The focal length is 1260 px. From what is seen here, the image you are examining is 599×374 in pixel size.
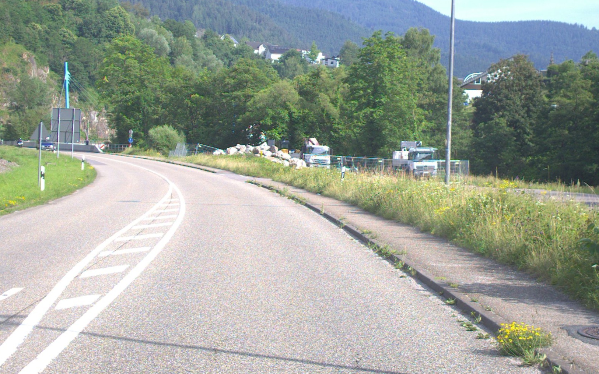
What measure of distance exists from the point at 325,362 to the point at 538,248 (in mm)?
7338

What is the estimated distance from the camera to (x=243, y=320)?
11919mm

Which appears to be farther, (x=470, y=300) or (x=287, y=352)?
(x=470, y=300)

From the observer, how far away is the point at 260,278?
16157mm

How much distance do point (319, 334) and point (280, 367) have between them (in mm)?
1659

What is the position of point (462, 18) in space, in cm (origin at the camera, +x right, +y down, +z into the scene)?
(461, -474, 3573)

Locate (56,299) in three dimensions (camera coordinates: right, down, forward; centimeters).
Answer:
(-260, 120, 1351)

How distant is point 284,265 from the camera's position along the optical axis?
18.1m

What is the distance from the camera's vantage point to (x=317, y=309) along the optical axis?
12.9m

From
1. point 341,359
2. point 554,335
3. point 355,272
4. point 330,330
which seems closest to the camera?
point 341,359

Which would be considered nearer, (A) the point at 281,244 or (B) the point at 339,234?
(A) the point at 281,244

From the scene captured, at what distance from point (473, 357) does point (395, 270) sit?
7661mm

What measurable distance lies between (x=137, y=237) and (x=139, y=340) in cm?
1368

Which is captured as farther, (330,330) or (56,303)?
(56,303)

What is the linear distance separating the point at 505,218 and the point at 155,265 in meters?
5.51

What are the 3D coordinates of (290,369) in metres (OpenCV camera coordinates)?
(-0.07, 1.31, 9.14)

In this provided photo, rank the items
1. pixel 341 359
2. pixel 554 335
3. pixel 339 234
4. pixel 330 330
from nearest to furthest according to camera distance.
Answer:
pixel 341 359, pixel 554 335, pixel 330 330, pixel 339 234

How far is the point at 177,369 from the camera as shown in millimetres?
9201

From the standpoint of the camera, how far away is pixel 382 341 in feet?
35.0

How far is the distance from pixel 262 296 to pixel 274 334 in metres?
3.09

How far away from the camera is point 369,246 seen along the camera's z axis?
21.7 metres

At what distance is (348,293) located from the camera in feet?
47.3

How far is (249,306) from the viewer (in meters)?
13.2
